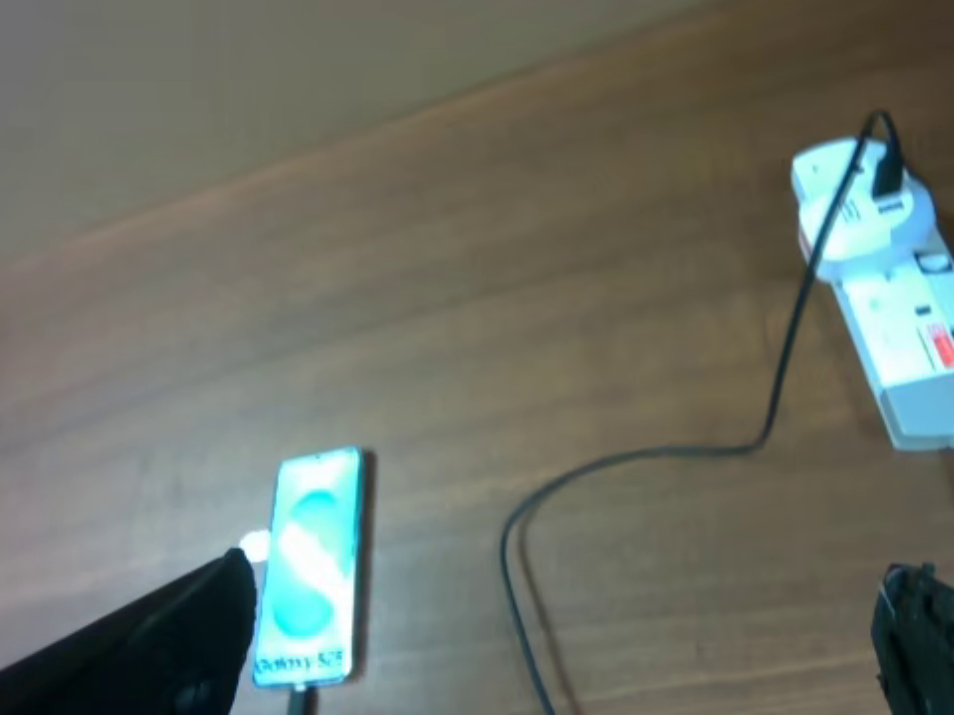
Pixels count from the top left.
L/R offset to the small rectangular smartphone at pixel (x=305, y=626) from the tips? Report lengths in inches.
Left: 6.5 inches.
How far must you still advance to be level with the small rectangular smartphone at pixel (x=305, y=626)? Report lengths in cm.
Roughly 22.0 centimeters.
